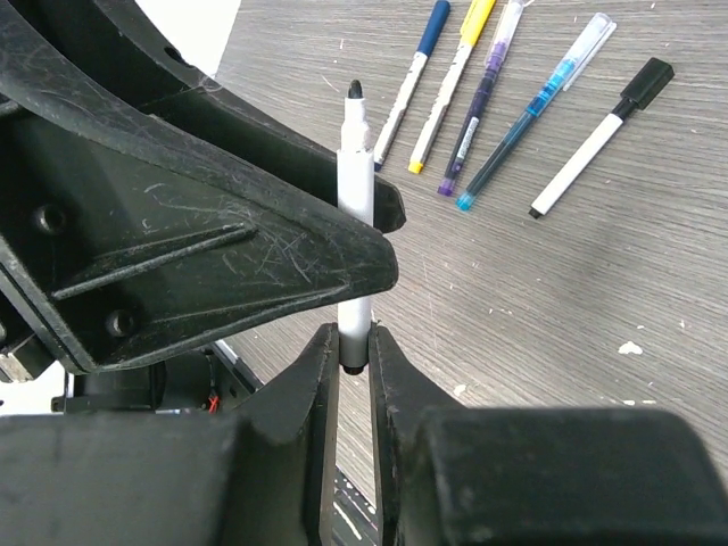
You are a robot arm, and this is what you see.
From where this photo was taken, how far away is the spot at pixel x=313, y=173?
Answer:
From the lens, the spot at pixel x=313, y=173 is about 12.2 cm away.
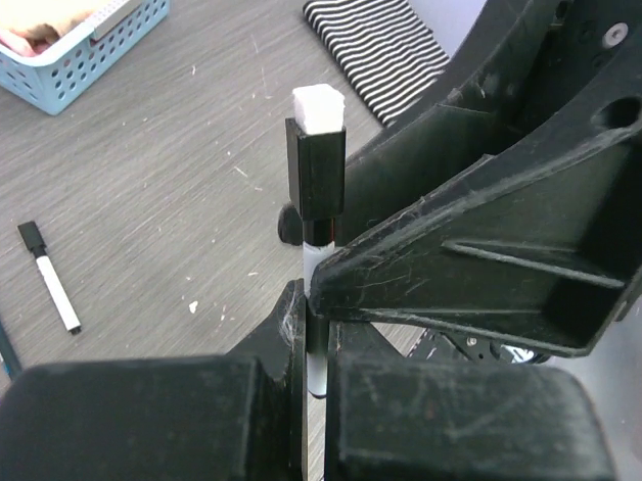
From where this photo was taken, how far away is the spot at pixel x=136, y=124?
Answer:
From the lens, the spot at pixel x=136, y=124 is about 41.0 cm away.
